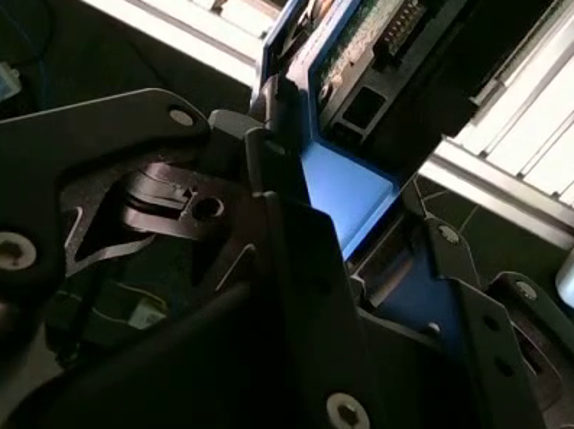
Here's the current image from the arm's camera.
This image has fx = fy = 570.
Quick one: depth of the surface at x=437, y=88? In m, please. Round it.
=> Somewhere near 0.12 m.
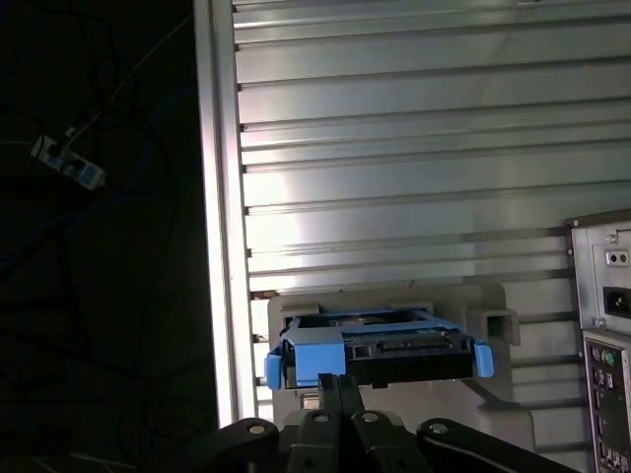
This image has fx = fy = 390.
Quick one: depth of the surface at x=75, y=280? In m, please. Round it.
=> Somewhere near 1.19 m.
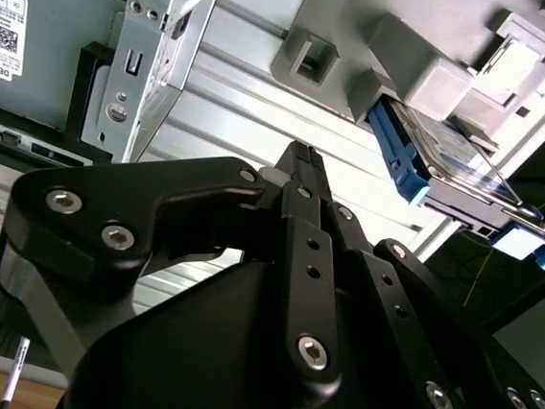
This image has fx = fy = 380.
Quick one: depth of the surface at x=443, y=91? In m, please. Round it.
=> Somewhere near 0.19 m.
